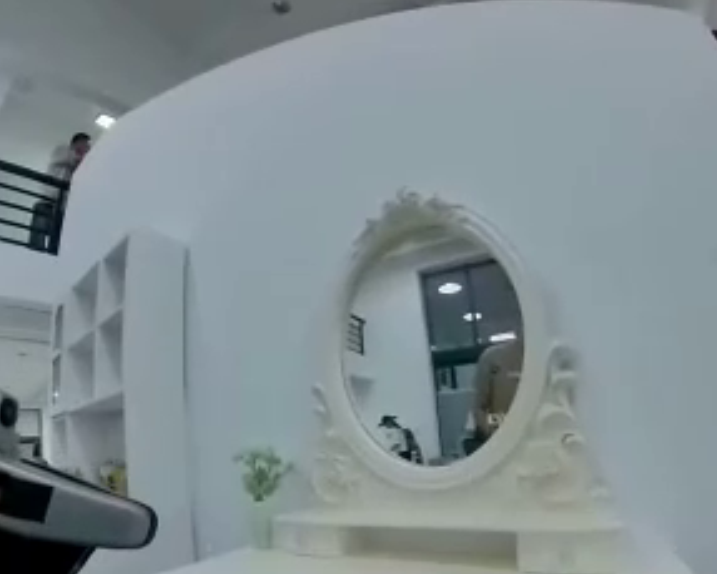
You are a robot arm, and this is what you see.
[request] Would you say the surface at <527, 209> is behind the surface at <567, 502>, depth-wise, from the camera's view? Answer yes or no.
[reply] yes
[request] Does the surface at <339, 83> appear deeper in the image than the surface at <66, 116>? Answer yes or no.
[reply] no
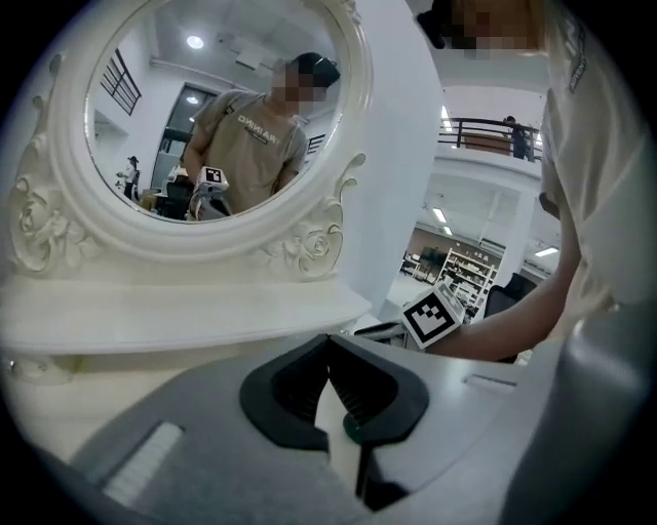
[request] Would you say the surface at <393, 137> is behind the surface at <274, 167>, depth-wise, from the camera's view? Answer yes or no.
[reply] yes
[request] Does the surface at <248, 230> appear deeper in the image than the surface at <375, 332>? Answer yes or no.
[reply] no
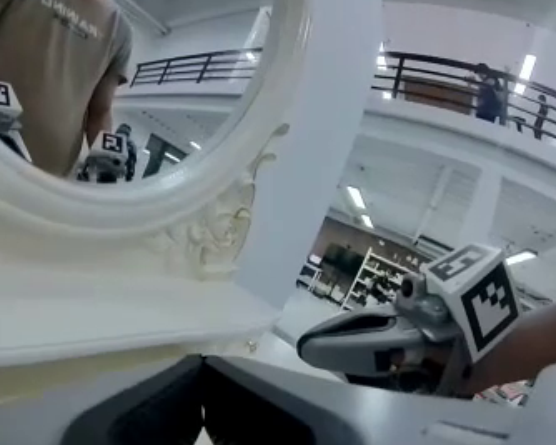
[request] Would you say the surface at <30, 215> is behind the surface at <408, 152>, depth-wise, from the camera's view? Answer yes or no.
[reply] no
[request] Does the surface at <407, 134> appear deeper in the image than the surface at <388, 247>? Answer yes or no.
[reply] no
